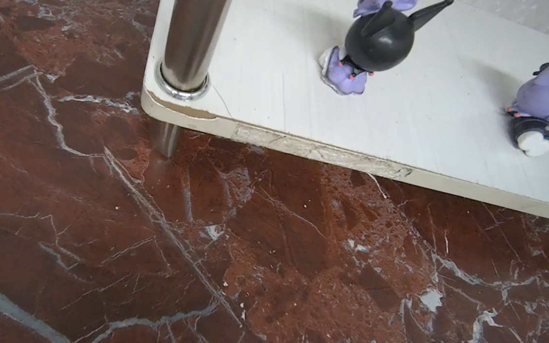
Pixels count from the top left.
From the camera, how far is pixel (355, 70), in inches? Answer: 8.7
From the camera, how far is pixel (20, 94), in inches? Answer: 7.6
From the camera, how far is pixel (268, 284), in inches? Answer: 8.6
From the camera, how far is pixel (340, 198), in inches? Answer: 11.1
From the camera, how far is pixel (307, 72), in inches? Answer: 8.9
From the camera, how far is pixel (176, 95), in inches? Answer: 6.7
